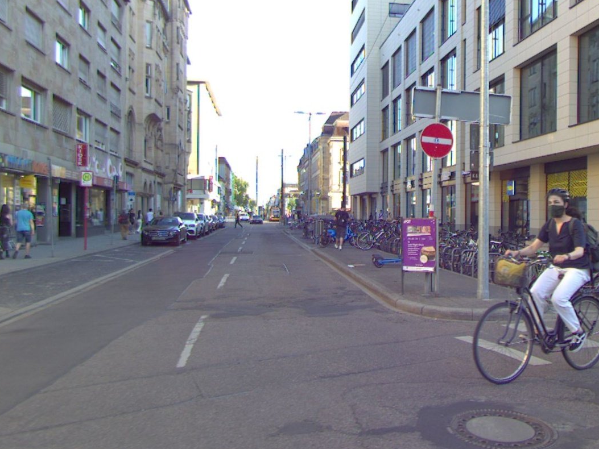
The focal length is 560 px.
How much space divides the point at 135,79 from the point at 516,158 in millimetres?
32871

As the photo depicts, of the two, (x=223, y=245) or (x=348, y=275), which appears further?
(x=223, y=245)

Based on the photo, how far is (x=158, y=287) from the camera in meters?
12.2

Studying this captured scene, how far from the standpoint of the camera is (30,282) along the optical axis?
13.4 metres

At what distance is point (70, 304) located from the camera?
33.8ft

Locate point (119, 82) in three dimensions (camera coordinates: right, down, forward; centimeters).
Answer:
(-1271, -975, 4145)

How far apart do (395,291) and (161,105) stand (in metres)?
53.4

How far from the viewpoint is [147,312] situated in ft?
29.8

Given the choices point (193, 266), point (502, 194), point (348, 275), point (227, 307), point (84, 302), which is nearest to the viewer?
point (227, 307)

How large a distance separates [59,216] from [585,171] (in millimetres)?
25872

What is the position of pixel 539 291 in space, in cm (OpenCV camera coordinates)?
(228, 62, 512)

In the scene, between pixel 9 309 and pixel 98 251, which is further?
pixel 98 251

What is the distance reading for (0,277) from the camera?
14.2m

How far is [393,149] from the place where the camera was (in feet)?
182

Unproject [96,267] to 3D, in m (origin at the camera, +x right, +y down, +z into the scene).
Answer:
(-5.66, 1.16, 16.63)

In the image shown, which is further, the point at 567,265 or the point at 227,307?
the point at 227,307

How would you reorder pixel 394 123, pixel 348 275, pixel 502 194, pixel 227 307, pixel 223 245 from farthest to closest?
pixel 394 123, pixel 502 194, pixel 223 245, pixel 348 275, pixel 227 307

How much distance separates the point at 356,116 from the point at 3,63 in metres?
47.9

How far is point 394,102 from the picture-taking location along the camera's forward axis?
55.7 m

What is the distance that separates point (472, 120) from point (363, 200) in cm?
6388

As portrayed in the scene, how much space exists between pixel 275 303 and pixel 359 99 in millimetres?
57096

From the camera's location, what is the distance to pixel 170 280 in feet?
43.7

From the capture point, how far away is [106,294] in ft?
37.9
